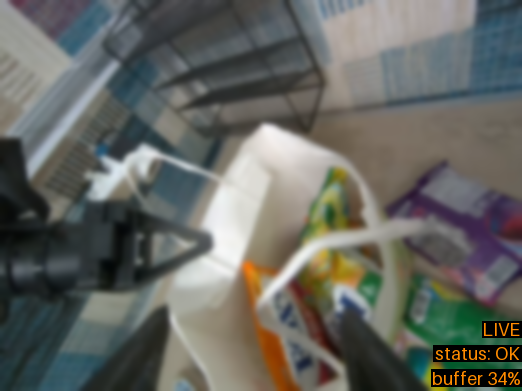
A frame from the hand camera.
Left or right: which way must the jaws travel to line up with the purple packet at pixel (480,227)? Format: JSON {"estimate": "right"}
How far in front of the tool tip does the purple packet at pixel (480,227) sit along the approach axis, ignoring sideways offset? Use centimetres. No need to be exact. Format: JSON {"estimate_cm": 18}
